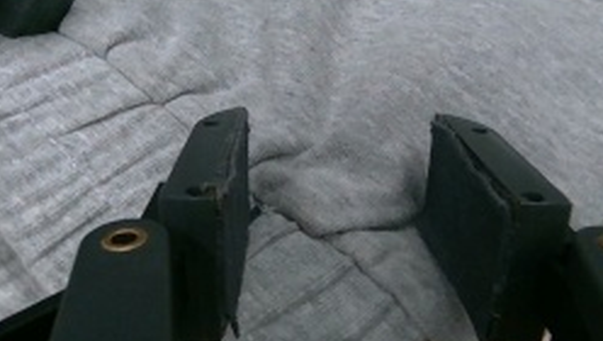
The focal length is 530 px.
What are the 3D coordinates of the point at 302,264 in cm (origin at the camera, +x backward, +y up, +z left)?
(-10.4, -1.8, 0.0)

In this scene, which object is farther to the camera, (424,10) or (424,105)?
(424,10)

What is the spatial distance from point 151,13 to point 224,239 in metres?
0.104

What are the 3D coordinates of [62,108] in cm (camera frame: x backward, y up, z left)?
(-13.1, 1.6, 6.0)

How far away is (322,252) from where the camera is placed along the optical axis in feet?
0.348

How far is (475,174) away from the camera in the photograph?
0.268 ft

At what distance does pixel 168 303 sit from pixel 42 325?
0.020 metres

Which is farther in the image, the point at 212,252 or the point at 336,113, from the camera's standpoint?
the point at 336,113

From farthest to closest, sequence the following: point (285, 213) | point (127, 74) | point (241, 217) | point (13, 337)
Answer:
point (127, 74) → point (285, 213) → point (241, 217) → point (13, 337)

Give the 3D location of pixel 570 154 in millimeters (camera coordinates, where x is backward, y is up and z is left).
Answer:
(-114, 4, -58)

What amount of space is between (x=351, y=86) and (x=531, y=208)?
0.071 m

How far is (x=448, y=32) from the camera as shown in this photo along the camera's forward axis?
0.138 meters

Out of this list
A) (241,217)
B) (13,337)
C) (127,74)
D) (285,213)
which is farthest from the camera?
(127,74)

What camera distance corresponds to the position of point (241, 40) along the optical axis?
147 millimetres

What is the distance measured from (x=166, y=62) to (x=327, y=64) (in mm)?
44

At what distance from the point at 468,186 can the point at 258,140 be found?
5.5cm

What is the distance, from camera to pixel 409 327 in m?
0.096

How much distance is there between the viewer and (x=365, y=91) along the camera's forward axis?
131mm

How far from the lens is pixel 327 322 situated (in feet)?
0.319

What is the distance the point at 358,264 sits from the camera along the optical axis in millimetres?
104

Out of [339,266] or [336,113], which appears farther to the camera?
[336,113]

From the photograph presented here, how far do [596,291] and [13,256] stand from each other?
0.344ft

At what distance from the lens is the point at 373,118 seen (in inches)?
4.94
